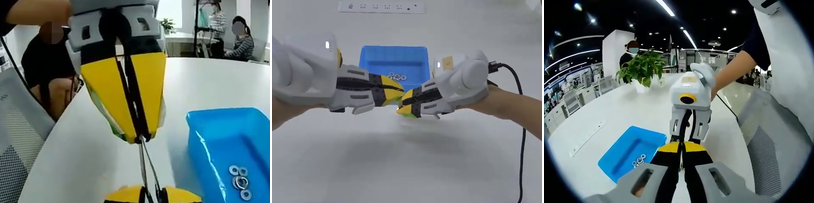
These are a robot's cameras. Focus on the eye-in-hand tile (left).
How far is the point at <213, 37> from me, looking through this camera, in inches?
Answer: The camera is separated from the point at <213, 37> by 74.3 inches.
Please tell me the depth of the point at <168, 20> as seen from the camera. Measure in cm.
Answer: Along the camera's viewing axis, the point at <168, 20> is 280.1 centimeters out.
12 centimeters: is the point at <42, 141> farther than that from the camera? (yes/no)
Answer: yes
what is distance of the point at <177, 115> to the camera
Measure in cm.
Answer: Looking through the camera, the point at <177, 115> is about 26.6 centimeters away.
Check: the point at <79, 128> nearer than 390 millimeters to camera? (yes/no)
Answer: yes
